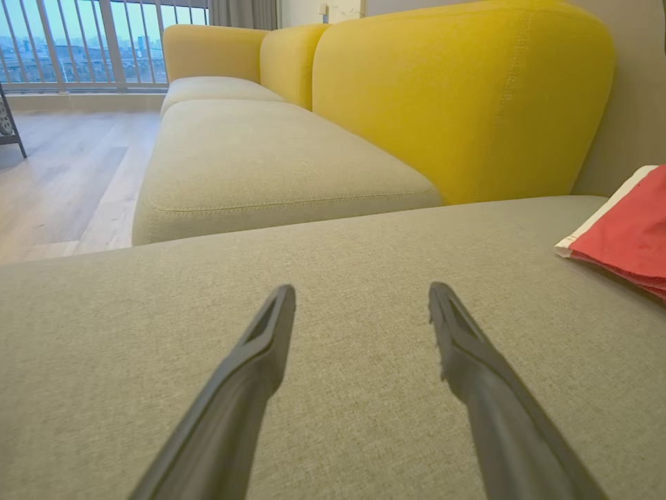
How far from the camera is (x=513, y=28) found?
1.872 ft

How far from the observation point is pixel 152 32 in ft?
10.70

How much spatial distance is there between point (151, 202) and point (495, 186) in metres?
0.63

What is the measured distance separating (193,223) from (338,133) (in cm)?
57.4

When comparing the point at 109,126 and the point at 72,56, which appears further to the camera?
the point at 72,56

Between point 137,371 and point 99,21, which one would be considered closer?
point 137,371

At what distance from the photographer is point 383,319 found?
0.801 ft

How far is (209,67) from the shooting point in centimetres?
254.4

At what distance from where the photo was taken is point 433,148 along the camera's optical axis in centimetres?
75.3

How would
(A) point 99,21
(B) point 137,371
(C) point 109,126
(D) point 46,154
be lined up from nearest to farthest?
(B) point 137,371
(D) point 46,154
(C) point 109,126
(A) point 99,21

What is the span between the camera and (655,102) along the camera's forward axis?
590 millimetres

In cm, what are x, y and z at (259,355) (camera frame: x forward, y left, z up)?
(7.7, 1.6, -2.4)

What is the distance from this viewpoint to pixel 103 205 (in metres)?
1.38

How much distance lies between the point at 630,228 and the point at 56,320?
0.48 m

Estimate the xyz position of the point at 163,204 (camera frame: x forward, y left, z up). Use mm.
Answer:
(551, 263, 71)

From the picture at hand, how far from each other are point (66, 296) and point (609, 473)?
14.79 inches

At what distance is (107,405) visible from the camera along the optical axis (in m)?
0.18
